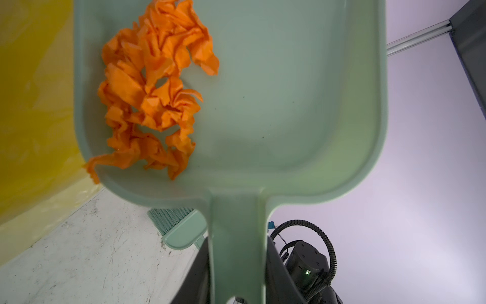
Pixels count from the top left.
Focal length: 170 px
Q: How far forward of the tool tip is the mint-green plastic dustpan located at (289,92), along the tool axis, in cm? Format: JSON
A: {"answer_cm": 4.1}
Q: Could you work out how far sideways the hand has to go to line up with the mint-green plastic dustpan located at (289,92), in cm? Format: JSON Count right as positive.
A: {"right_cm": 3.0}
